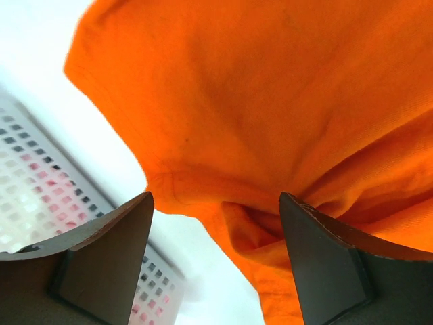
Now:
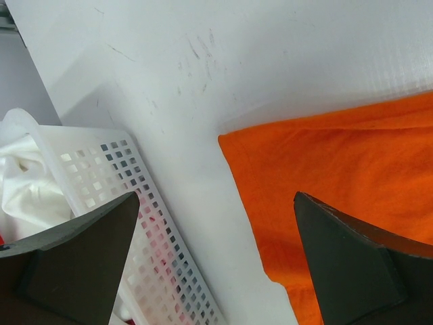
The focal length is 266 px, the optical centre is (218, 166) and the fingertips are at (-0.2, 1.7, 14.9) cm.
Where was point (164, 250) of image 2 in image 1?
[72, 212]
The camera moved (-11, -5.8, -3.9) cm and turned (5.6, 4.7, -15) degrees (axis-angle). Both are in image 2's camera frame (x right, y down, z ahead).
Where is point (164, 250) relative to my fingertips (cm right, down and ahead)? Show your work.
Match in image 1: (72, 212)
Lens distortion: small
Without the rotation = (72, 212) rotated by (-5.6, -4.7, 15) degrees = (29, 197)
Disparity in x = 29 - 164 = -135 px
Pixels from centre = 29 - 218 = -189 px
Depth = (focal length * move right - pixels from centre * move ahead) / disparity = (266 * (-11) - (-189) * (-3.9)) / (-135) = (-2926 - 737.1) / (-135) = -3663.1 / (-135) = 27.1 cm
Right of the camera = (x - centre x) * depth / focal length = (164 - 218) * 27.1 / 266 = -5.5 cm
Down from the camera = (y - centre y) * depth / focal length = (250 - 166) * 27.1 / 266 = 8.6 cm
From the fingertips = (right, down, depth) - fingertips = (-5.5, 8.6, 27.1) - (-0.2, 1.7, 14.9) = (-5.3, 6.9, 12.2) cm
If I closed now, would that point be between the fingertips? no
